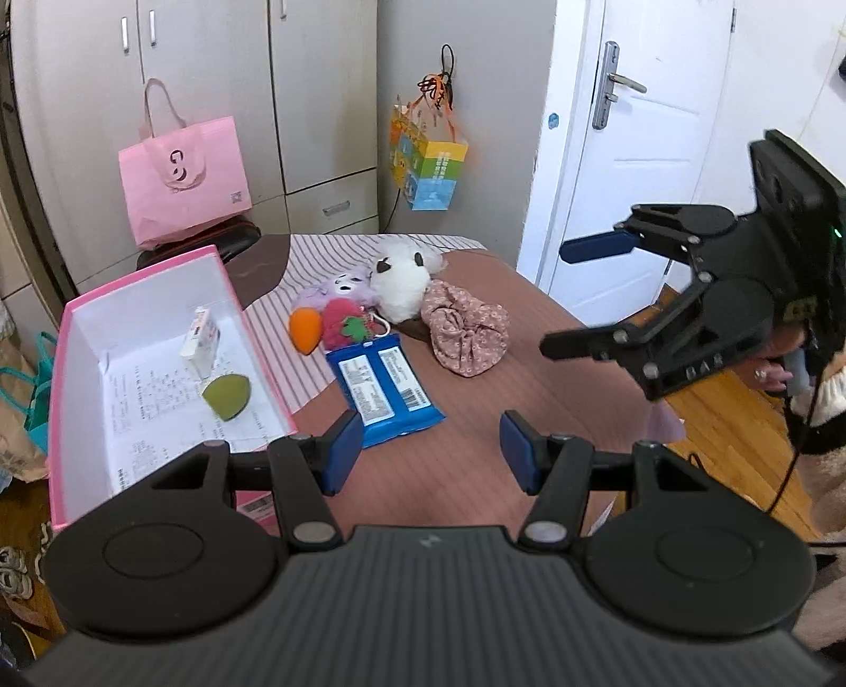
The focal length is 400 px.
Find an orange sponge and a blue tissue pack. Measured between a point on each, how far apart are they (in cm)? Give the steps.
Orange sponge: pixel (305, 329), depth: about 42.3 cm
Blue tissue pack: pixel (384, 383), depth: about 38.7 cm
Gap across the image: about 10.6 cm
Depth gap = 42.3 - 38.7 = 3.6 cm
Total distance = sqrt(gap across the image^2 + depth gap^2) = sqrt(10.6^2 + 3.6^2) = 11.2 cm
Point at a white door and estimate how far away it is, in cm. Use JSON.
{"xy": [635, 159], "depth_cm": 91.6}
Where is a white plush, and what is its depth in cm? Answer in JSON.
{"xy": [405, 286], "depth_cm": 44.8}
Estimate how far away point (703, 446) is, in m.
1.105
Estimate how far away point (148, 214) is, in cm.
73.4
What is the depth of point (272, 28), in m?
0.762
